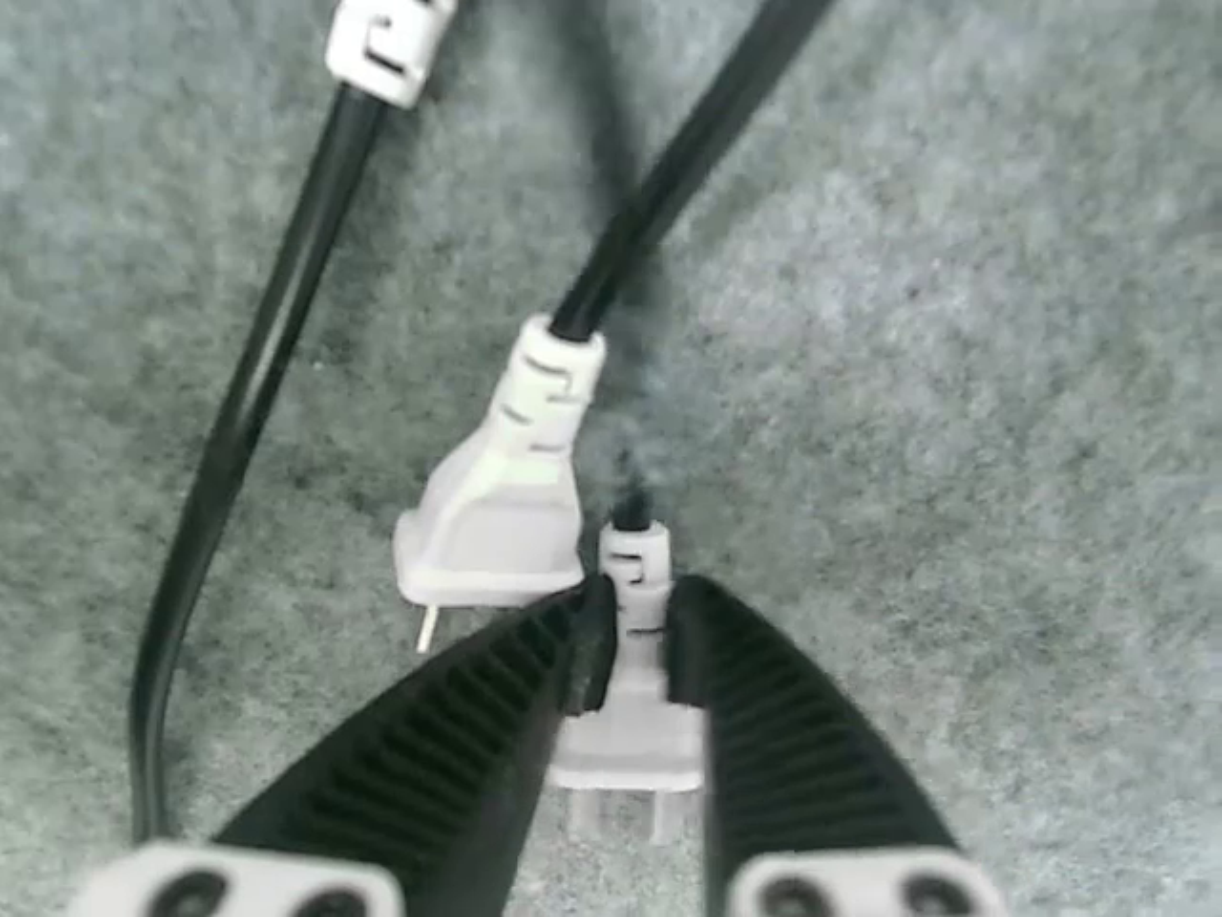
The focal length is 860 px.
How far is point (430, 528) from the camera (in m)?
0.12
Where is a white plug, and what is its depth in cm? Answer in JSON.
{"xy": [642, 744], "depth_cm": 13.4}
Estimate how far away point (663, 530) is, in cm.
13.4
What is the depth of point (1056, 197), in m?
0.11
